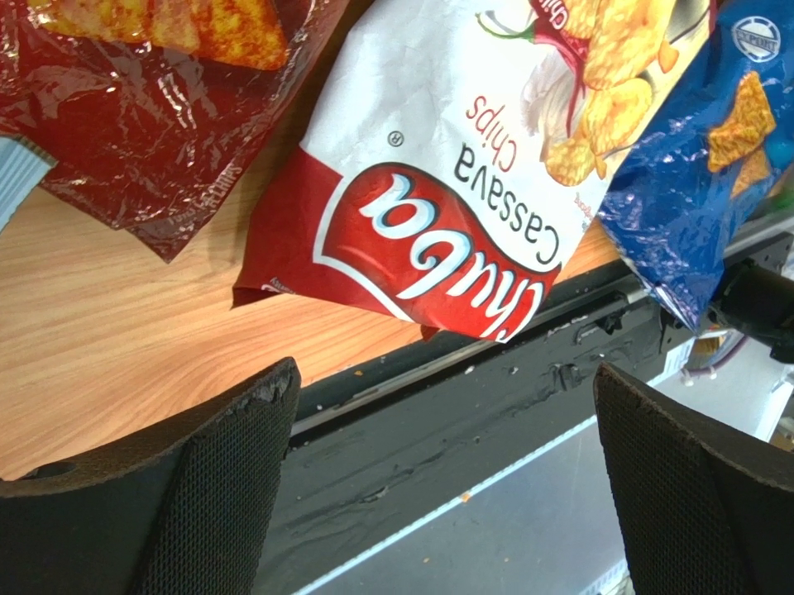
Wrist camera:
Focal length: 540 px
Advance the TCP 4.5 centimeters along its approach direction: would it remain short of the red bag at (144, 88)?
yep
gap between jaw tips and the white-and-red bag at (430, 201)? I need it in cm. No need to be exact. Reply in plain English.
From the end effector fingertips to the white-and-red bag at (430, 201) it is 8 centimeters.
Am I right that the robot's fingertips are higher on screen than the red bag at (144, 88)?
Nope.
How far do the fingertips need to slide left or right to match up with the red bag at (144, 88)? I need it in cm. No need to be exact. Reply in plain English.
In the left-right direction, the red bag at (144, 88) is displaced from the claw by 8 centimeters left.
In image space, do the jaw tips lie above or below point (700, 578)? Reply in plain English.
The jaw tips appear above point (700, 578) in the picture.
